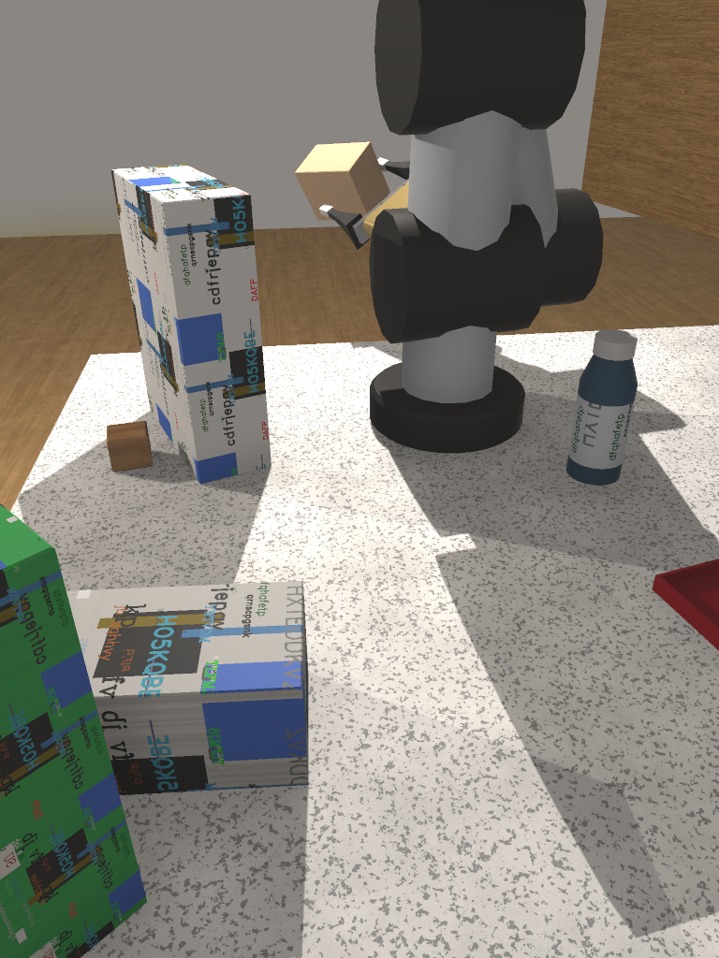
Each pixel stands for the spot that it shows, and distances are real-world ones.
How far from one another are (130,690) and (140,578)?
0.592 feet

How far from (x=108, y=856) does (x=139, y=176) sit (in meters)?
0.485

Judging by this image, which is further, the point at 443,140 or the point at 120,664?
the point at 443,140

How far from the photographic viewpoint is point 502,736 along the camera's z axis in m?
0.388

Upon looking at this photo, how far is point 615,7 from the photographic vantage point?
474.7 cm

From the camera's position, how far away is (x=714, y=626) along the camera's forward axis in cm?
44.1

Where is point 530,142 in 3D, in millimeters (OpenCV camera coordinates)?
(129, -255, 574)

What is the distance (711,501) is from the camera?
57.8cm

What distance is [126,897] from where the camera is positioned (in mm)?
304

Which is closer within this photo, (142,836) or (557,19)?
(142,836)

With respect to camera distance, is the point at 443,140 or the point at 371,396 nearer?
the point at 443,140

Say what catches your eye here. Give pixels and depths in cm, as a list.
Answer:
- box (198, 684): 33.2 cm
- bottle (604, 410): 56.7 cm

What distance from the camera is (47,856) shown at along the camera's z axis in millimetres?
264

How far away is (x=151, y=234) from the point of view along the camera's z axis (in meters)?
0.544

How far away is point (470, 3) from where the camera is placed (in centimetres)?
48.2

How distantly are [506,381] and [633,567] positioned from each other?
24.0cm

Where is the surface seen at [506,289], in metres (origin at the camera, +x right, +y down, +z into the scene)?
(0.116, -0.149, 0.595)

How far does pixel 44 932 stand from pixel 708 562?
0.419m
